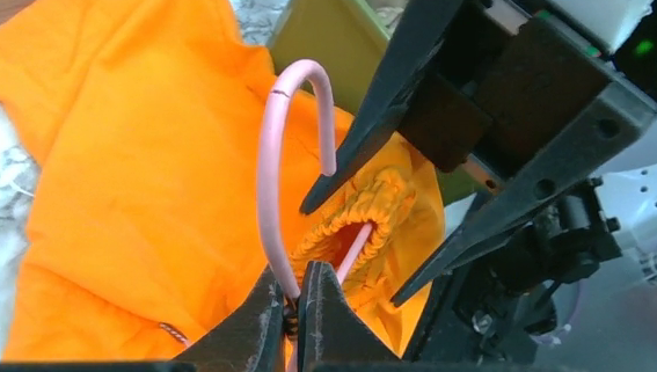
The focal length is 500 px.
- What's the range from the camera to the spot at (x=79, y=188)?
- Roughly 32.1 centimeters.
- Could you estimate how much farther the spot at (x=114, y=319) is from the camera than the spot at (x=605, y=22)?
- Roughly 10.7 centimeters.
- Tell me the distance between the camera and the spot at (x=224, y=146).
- Roughly 41.2 centimeters.
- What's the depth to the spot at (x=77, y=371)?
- Roughly 3.3 centimeters.
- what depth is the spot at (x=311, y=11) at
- Roughly 42.6 centimeters.
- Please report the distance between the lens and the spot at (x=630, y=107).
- Roughly 18.1 centimeters.
